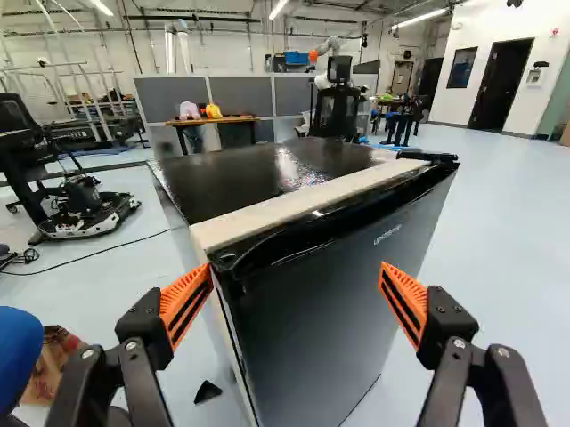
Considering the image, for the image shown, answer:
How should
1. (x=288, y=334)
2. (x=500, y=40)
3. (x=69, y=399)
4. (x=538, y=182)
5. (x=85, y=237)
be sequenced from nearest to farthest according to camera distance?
1. (x=69, y=399)
2. (x=288, y=334)
3. (x=85, y=237)
4. (x=538, y=182)
5. (x=500, y=40)

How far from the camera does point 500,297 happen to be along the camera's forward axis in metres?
1.034

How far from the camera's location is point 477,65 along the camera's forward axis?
16.881ft

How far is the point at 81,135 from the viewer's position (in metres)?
3.851

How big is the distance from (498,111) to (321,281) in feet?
24.344

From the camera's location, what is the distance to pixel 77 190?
1585 millimetres

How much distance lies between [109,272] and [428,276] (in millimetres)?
1860

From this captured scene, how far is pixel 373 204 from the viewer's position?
0.260 m

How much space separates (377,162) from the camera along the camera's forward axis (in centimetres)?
38.9

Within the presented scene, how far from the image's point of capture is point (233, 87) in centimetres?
271.3

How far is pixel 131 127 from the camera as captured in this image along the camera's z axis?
4354 millimetres

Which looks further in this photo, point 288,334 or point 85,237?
point 85,237

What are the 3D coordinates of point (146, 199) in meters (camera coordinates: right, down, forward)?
(-1.533, -0.234, 2.197)

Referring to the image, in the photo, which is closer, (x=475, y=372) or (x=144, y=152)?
(x=475, y=372)

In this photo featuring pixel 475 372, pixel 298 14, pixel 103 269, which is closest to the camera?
pixel 475 372

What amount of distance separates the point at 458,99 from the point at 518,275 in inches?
264.25

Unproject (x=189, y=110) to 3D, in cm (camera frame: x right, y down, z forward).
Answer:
(-120.7, -128.7, 243.6)

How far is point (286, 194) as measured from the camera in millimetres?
260

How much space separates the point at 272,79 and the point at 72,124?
152.02 inches

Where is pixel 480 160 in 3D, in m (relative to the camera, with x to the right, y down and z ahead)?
(2.893, -0.958, 3.253)

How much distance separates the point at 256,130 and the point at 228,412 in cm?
310.8

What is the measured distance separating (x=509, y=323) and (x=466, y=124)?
6.798 metres

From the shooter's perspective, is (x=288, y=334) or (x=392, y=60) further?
(x=392, y=60)
